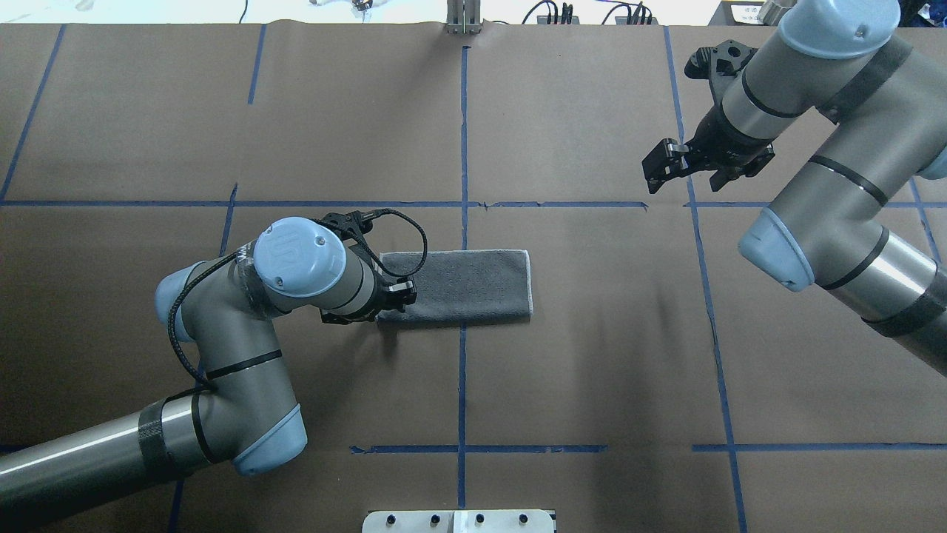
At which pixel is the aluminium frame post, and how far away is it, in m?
(463, 16), 0.991 m
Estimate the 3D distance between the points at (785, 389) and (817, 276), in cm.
39.4
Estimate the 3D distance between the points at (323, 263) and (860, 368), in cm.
82.0
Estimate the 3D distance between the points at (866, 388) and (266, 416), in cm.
85.4
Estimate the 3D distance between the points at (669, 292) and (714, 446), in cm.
24.1
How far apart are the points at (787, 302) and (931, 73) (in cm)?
48.6
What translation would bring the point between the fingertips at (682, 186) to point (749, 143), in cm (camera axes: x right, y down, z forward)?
0.9, -2.2, -15.9
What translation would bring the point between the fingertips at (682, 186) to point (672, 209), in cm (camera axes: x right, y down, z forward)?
5.1, 1.5, 17.0
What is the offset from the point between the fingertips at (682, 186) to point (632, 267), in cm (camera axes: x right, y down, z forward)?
-2.9, 11.4, 13.5
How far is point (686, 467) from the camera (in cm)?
75.3
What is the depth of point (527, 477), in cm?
74.3
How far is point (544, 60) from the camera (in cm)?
101.7
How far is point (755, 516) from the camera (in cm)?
73.1
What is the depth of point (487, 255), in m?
0.857
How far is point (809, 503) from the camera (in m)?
0.735
